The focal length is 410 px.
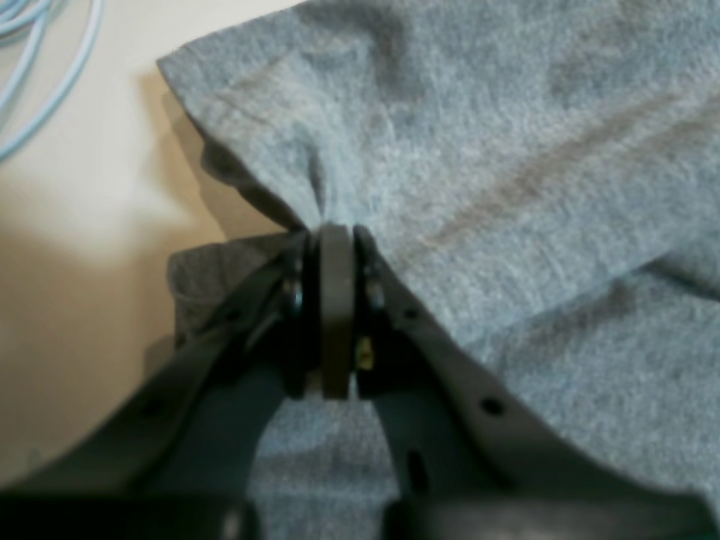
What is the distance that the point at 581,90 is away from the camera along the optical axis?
152 mm

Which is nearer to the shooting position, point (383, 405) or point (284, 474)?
point (383, 405)

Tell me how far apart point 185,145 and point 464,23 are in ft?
0.38

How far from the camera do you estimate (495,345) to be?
0.15 metres

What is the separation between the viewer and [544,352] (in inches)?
5.89

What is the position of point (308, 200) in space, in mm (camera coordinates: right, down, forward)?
(-17, -22, 131)

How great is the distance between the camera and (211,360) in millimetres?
71

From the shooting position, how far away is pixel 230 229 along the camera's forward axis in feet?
0.53

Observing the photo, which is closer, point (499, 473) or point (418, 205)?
point (499, 473)

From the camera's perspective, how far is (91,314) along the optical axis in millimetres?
170

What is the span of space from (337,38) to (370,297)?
10.7 centimetres

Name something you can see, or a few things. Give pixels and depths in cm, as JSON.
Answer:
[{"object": "table", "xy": [26, 262], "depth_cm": 17.3}, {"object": "t-shirt", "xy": [513, 149], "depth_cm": 15.2}]

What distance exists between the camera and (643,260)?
14.3 cm

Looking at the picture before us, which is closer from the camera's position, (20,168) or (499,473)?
(499,473)

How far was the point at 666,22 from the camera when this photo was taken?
0.14 metres

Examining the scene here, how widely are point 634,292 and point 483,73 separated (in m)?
0.09

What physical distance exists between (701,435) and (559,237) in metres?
0.09

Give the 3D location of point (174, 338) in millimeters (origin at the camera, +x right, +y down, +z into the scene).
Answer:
(-78, 29, 165)
